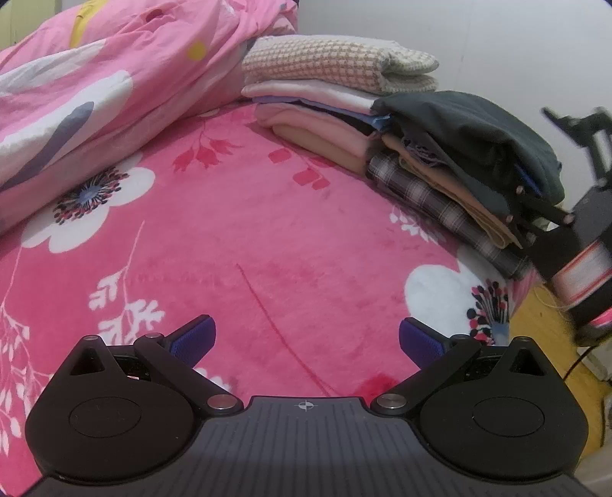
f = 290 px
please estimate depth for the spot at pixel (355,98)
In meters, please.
0.347 meters
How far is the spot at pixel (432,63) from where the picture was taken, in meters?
0.393 meters
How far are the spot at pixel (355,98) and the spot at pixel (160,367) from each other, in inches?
15.1 inches
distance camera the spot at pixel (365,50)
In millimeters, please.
311 millimeters
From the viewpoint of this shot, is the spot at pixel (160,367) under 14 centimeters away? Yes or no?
Yes
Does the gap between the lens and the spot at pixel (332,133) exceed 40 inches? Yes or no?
No
